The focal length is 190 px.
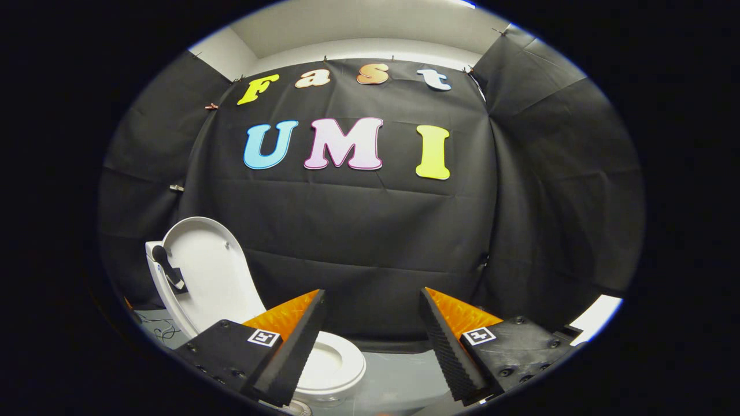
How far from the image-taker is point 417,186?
78.3 centimetres

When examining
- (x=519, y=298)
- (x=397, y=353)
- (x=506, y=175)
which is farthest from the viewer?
(x=506, y=175)

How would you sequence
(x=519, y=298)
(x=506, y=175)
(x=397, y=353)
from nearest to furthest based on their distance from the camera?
(x=519, y=298) → (x=397, y=353) → (x=506, y=175)

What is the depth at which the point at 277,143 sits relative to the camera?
84.4cm

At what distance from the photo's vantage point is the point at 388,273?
2.424ft

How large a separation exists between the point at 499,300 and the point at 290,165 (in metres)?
1.190

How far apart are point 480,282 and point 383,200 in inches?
24.70

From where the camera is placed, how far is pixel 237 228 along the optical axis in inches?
31.08

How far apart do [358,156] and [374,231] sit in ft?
1.288

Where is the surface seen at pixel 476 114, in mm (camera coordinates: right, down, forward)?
(598, -684, 841)

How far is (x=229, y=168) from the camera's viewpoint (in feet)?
2.746

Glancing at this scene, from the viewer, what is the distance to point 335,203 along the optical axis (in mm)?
786

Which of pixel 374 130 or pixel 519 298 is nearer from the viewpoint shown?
pixel 519 298

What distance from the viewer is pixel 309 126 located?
849 mm

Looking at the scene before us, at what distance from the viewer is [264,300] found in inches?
28.95

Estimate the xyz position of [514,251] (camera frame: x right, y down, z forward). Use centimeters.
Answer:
(57.7, 17.0, 61.4)

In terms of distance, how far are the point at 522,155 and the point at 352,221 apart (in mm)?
858

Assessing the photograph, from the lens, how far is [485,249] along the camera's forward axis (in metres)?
0.738

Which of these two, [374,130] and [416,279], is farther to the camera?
[374,130]

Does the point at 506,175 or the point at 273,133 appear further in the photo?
the point at 273,133

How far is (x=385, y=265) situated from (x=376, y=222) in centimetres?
20.7

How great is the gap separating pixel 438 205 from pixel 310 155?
641 millimetres

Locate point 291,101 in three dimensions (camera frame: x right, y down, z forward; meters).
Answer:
(-0.507, -0.801, 0.881)
